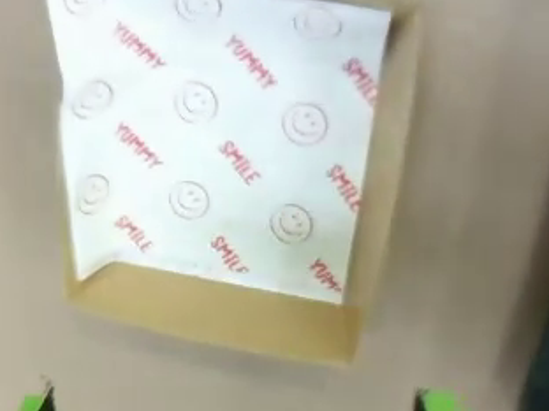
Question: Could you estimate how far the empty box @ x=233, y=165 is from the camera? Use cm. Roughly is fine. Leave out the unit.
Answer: 26

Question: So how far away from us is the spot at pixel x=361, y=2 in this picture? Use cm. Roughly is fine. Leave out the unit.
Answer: 23

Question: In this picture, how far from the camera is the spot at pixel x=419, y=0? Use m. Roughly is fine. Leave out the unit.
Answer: 0.23

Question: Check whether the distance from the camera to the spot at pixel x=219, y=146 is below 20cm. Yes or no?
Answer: no

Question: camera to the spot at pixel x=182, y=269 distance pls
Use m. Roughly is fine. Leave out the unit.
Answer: 0.29

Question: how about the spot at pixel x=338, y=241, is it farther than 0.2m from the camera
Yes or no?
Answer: yes

